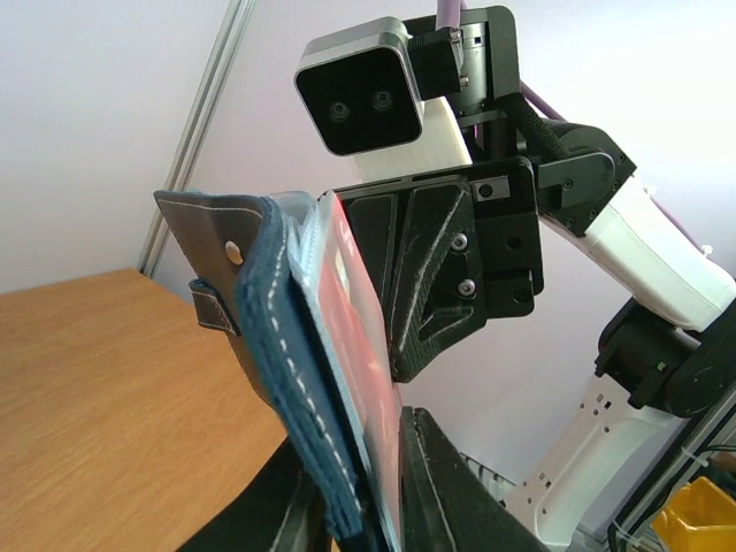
> From the camera's point of view, is pixel [85, 153] or pixel [426, 193] farther away?
Checking pixel [426, 193] against pixel [85, 153], the farther from the camera turns out to be pixel [85, 153].
> From where the camera sits, does pixel [304, 92] lie nearer than pixel [255, 431]? True or false?
true
> How far does the camera sit from pixel [637, 501]?
The estimated depth of pixel [637, 501] from the camera is 74.1 cm.
> Which has the larger depth value, pixel [612, 346] or pixel [329, 459]?
Of pixel [612, 346] and pixel [329, 459], the camera is farther from pixel [612, 346].
> What is the direct line distance between pixel [85, 153] and pixel [612, 346]?
The estimated distance from pixel [612, 346] to pixel [85, 153] is 74.7 cm.
